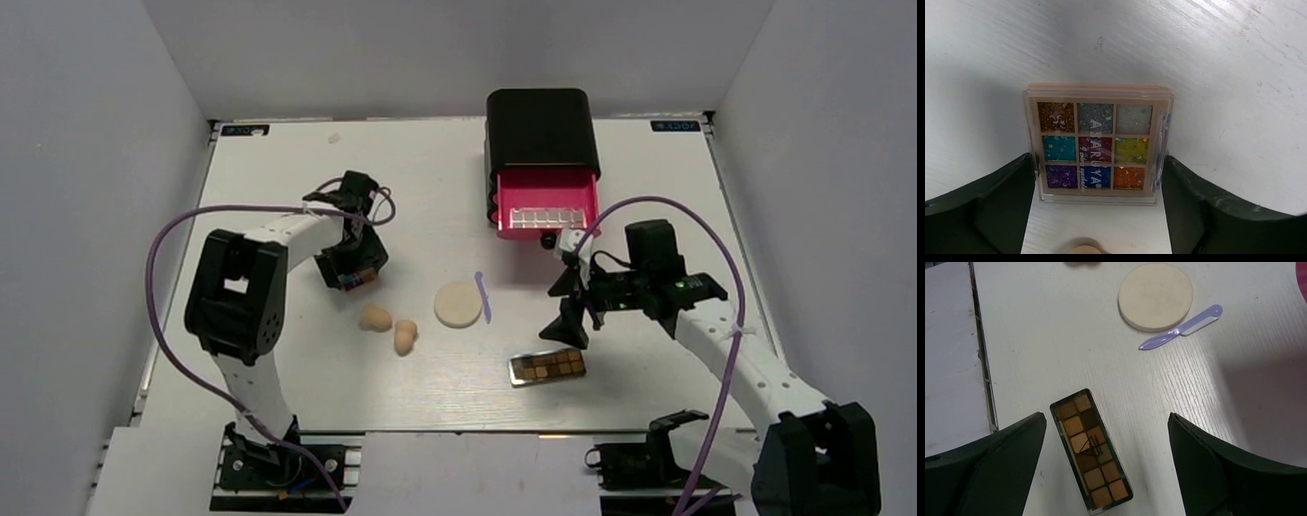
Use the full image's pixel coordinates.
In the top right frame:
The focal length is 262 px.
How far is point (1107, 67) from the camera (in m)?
0.122
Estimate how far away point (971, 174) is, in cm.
15.7
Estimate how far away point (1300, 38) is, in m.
0.114
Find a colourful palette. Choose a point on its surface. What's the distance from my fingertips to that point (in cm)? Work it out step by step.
Where the fingertips would meet: at (1098, 160), depth ≈ 14.9 cm
Colourful palette: at (1096, 144), depth ≈ 13.8 cm
Ahead = object depth - fingertip depth = 13.8 - 14.9 = -1.1 cm
Right of the fingertips ≈ -0.1 cm
Down from the fingertips ≈ -0.9 cm
Straight-line distance = √(ahead² + right² + down²) = √((-1.1)² + (-0.1)² + (-0.9)²) = 1.4 cm
